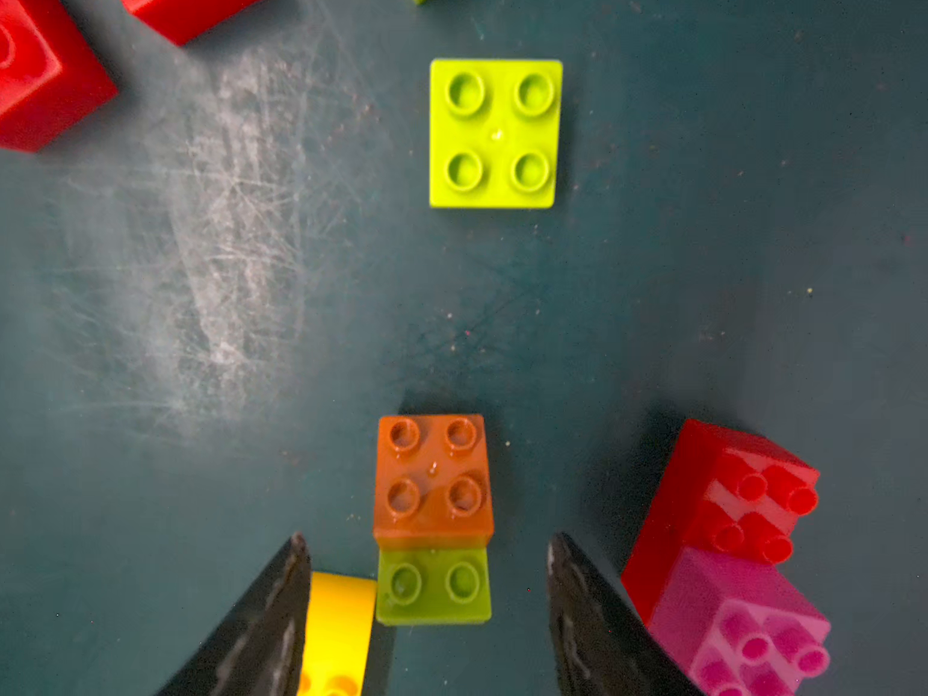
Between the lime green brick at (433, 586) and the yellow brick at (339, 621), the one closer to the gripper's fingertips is the lime green brick.
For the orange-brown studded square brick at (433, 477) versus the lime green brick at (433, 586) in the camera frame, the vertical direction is up.
